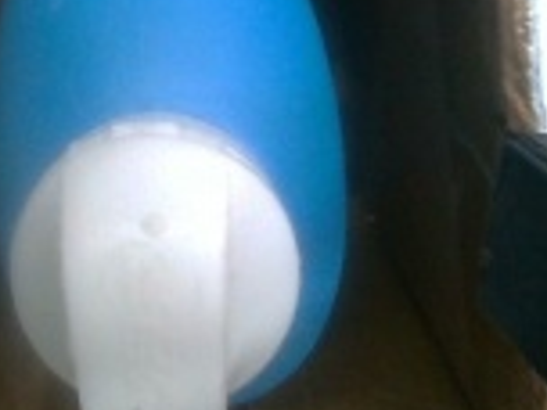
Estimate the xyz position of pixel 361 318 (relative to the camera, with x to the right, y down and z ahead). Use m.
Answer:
(0.019, 0.026, 0.192)

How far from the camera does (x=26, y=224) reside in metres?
0.084

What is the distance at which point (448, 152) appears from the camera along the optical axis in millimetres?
147

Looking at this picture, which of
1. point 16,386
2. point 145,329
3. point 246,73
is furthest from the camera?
point 16,386

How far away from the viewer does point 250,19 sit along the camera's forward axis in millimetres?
103

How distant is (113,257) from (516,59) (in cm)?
6.5

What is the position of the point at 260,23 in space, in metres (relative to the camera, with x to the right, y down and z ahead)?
(-0.002, -0.024, 0.104)

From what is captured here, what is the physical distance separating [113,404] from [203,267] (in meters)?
0.017

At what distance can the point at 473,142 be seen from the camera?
0.431ft

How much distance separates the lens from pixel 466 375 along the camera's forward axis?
0.161 meters

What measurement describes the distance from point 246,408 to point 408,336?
0.040m

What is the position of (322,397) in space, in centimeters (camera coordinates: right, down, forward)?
(0.9, 4.0, 17.0)

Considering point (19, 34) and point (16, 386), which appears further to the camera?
point (16, 386)

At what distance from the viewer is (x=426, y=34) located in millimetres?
144

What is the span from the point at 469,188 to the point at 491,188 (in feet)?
0.079

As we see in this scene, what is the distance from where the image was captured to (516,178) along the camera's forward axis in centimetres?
9.4

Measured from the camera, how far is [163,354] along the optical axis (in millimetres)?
78

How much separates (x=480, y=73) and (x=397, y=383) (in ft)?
0.241

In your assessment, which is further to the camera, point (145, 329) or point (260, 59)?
point (260, 59)

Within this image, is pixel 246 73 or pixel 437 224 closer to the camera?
pixel 246 73

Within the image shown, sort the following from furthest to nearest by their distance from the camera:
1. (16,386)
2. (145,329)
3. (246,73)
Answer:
(16,386) → (246,73) → (145,329)

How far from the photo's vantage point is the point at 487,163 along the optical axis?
0.410 ft
